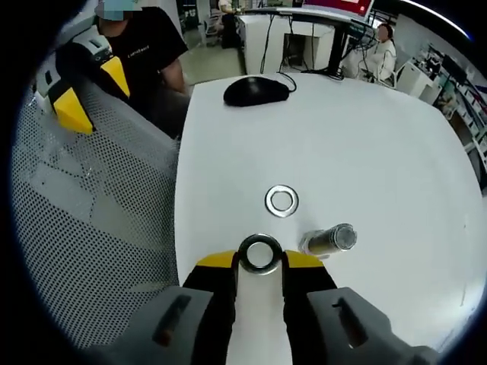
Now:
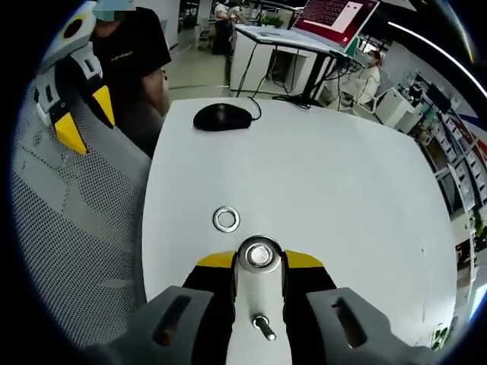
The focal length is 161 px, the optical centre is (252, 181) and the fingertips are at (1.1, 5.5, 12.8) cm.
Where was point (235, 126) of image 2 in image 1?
[271, 99]
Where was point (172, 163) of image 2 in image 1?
[205, 143]
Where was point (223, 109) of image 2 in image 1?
[255, 82]
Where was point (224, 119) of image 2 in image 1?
[258, 91]
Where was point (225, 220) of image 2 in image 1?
[280, 201]
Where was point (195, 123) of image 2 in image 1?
[225, 99]
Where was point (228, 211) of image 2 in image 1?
[283, 190]
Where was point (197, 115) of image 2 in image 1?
[227, 91]
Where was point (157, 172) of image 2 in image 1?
[188, 156]
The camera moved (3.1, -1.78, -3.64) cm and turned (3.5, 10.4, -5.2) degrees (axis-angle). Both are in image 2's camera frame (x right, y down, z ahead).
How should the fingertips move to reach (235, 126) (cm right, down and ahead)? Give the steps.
Match in image 1: (271, 99)
Lens distortion: too large to triangulate
Depth by eye ≈ 29.0 cm
Right of the camera ≈ -3.2 cm
Down from the camera ≈ -10.3 cm
From the fingertips = (right, down, depth) − fingertips = (-3.2, -10.3, 29.0) − (1.1, 5.5, 12.8) = (-4.3, -15.8, 16.2) cm
Between the fingers? no
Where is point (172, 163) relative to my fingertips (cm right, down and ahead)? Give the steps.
Match in image 1: (205, 143)
Lens distortion: small
With the camera's turn undone = (205, 143) rotated by (-3.5, -10.4, 5.2) degrees = (176, 145)
Shift in y = 145 − 163 = -18 px
Pixels from centre = 145 − 181 = -36 px
Depth = (focal length × move down − pixels from centre × move ahead) / shift = (161 × (-1.78) − (-36) × (-3.64)) / (-18) = (-286.58 − 131.04) / (-18) = -417.62 / (-18) = 23.2 cm
Right of the camera ≈ -12.8 cm
Down from the camera ≈ -2.8 cm
From the fingertips = (right, down, depth) − fingertips = (-12.8, -2.8, 23.2) − (1.1, 5.5, 12.8) = (-13.9, -8.3, 10.4) cm
Between the fingers? no
